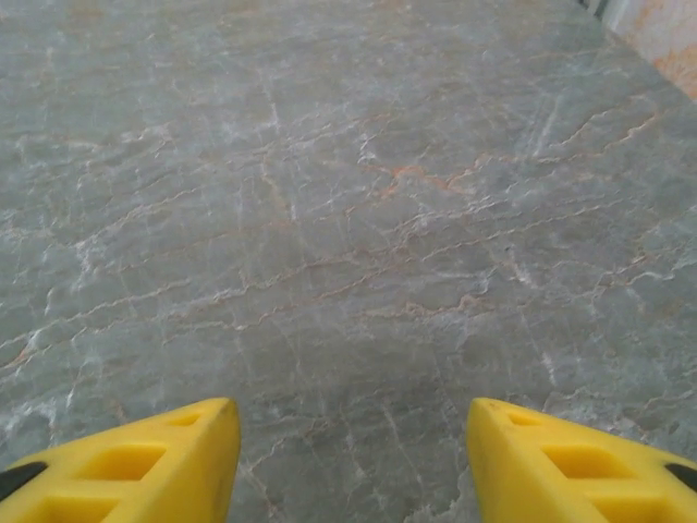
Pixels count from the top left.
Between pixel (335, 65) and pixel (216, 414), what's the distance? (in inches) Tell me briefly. About 11 inches, straight-line.
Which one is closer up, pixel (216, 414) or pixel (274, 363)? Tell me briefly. Pixel (216, 414) is nearer.
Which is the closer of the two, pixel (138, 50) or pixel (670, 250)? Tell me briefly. Pixel (670, 250), it seems.
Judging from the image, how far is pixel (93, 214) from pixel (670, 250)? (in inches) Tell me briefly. About 11 inches, straight-line.
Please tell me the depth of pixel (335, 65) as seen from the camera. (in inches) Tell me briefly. About 12 inches from the camera.
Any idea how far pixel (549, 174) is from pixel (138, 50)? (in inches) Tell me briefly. That's roughly 11 inches.
